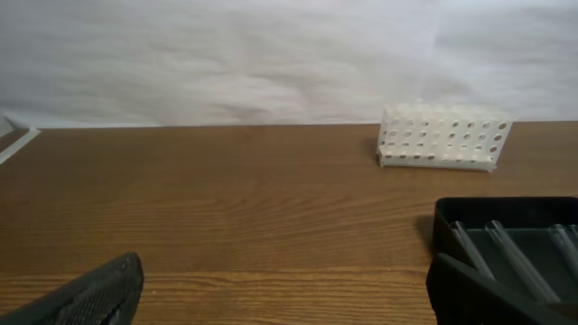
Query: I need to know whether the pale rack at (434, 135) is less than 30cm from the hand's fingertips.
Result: No
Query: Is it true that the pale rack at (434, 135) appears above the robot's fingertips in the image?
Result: Yes
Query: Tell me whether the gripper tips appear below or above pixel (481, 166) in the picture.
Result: Below
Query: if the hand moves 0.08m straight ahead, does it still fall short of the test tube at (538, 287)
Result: Yes
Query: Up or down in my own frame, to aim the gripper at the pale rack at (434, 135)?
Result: Down
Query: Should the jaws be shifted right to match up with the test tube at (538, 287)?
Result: Yes
